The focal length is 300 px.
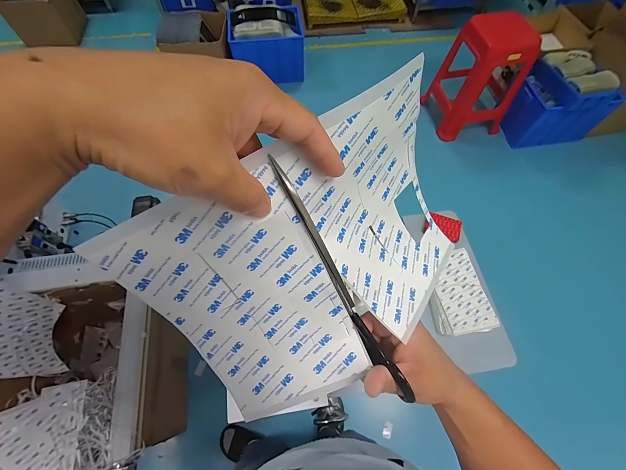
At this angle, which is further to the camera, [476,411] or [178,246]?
[476,411]

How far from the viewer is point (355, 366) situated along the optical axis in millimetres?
264

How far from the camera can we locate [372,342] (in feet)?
0.864

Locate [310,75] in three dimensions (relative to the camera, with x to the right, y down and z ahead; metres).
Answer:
(-0.021, -1.139, 2.147)

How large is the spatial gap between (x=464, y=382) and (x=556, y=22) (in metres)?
2.315

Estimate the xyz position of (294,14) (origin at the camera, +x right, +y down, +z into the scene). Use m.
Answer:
(-0.116, -1.406, 1.914)

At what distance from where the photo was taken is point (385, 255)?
11.33 inches

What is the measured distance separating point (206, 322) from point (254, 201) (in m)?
0.130

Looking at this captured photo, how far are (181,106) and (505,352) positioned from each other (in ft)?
3.247

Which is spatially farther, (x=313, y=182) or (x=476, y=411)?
(x=476, y=411)

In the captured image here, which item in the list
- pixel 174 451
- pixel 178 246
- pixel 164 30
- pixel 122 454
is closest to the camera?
pixel 178 246

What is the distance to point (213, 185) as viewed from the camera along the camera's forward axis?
14.2 centimetres

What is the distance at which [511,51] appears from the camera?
4.779 feet

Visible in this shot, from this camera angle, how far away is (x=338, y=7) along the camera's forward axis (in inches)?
90.11

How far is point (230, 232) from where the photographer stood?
202 millimetres

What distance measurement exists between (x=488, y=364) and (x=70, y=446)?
1.092 meters

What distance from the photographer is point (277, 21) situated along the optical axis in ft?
6.176

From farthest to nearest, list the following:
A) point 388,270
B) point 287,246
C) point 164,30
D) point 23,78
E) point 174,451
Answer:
1. point 164,30
2. point 174,451
3. point 388,270
4. point 287,246
5. point 23,78

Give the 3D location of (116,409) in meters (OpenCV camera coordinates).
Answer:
(-0.518, 0.460, 0.792)

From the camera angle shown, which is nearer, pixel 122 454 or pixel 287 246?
pixel 287 246

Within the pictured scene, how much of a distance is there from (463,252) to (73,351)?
1.496m

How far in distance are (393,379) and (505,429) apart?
15.3 cm

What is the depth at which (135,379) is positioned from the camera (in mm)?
825
